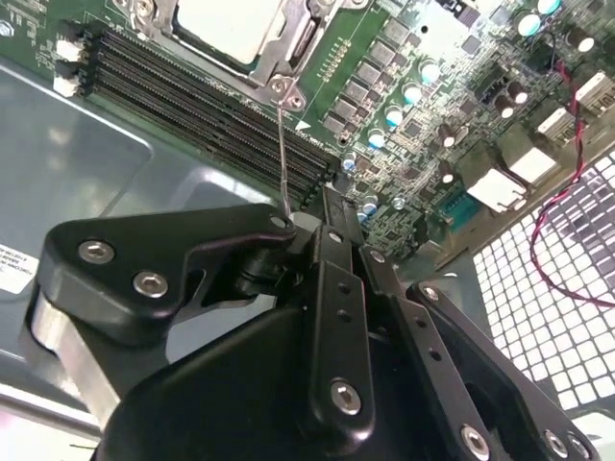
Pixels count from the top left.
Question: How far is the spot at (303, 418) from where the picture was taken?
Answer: about 6.0cm

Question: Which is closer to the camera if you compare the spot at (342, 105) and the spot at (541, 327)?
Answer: the spot at (541, 327)

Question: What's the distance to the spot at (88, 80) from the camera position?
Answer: about 19.9cm

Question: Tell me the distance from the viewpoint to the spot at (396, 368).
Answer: about 8.4cm

